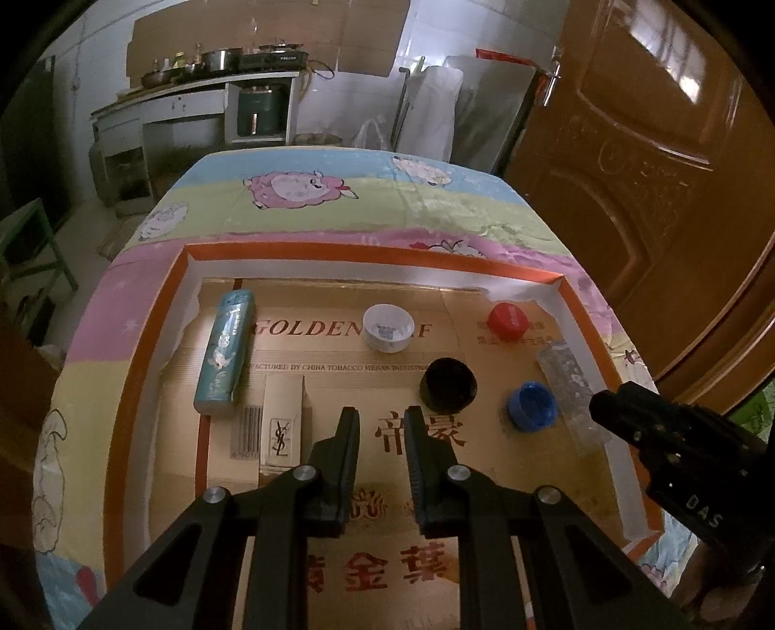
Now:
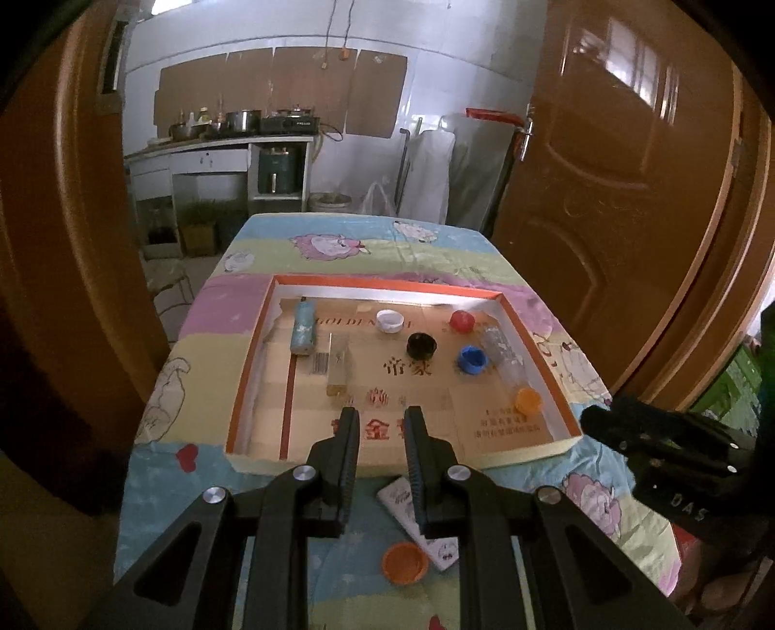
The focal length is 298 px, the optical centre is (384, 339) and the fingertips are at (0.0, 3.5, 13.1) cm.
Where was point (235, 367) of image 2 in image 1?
[105, 436]
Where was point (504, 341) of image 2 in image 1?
[578, 369]
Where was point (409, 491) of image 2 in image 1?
out of view
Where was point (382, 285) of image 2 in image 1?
[374, 254]
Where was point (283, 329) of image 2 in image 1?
[196, 350]
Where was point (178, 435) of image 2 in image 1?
[68, 549]
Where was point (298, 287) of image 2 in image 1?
[228, 263]
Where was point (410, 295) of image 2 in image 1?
[422, 273]
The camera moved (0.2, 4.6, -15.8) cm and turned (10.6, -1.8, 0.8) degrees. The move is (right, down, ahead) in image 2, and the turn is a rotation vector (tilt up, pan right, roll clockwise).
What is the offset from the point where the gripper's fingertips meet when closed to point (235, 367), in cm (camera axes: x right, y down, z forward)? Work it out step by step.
Same point in image 1: (105, 436)
Lens distortion: too large to triangulate
Estimated depth: about 26.1 cm
Right of the camera: about -14.4 cm
Down from the camera: about 2.7 cm
Offset = (right, down, depth) - fingertips = (-14.4, 2.7, 26.1) - (0.0, 3.5, 13.1) = (-14.4, -0.8, 13.0) cm
Between the fingers? no
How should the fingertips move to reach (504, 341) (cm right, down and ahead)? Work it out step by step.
Same point in image 1: (578, 369)
Lens distortion: too large to triangulate
Estimated depth: about 31.7 cm
Right of the camera: about 13.6 cm
Down from the camera: about 0.3 cm
Offset = (right, down, depth) - fingertips = (13.6, 0.3, 31.7) - (0.0, 3.5, 13.1) = (13.6, -3.2, 18.6) cm
Between the fingers? no
